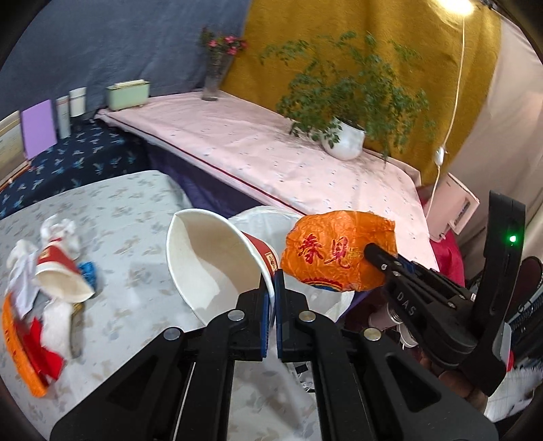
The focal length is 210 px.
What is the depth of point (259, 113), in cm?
91.9
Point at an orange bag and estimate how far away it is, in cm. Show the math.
Position in the image: (323, 253)
Endpoints: (335, 291), (343, 210)
Apparent span = √((343 - 335)² + (291 - 210)²) = 81 px
Physical span ≈ 9.0 cm
Depth = focal length · physical span / apparent span = 210 · 9.0 / 81 = 23.3 cm
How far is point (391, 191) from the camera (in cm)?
66.1
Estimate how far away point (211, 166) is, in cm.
47.2
